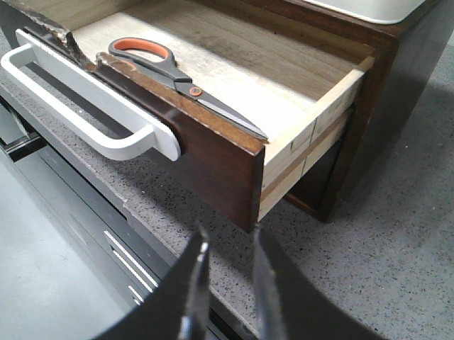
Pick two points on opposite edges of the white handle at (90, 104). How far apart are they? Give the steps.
Real size ≈ 3.9 cm
Opposite edges: (73, 131), (104, 84)
Size in the image = sqrt((104 - 73)^2 + (131 - 84)^2) = 56 px
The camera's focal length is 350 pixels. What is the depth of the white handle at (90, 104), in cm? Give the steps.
Depth = focal length * real size / size in the image = 350 * 3.9 / 56 = 24.4 cm
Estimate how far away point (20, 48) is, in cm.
29.4
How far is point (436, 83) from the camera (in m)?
0.547
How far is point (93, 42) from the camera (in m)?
0.377
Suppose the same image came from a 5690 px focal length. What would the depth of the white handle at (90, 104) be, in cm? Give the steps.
Depth = focal length * real size / size in the image = 5690 * 3.9 / 56 = 396.3 cm
